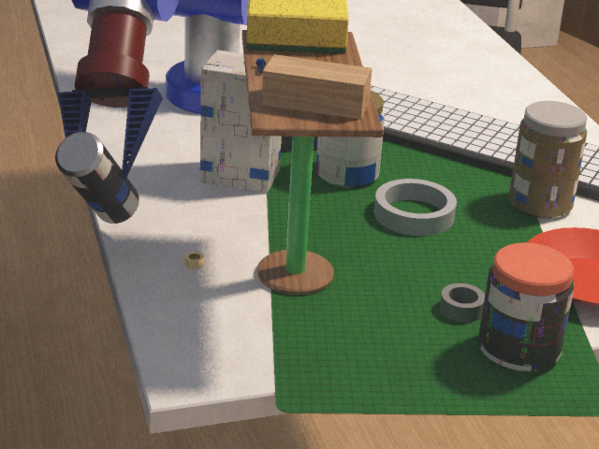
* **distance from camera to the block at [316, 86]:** 1.14m
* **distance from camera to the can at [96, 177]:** 1.28m
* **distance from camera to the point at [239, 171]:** 1.50m
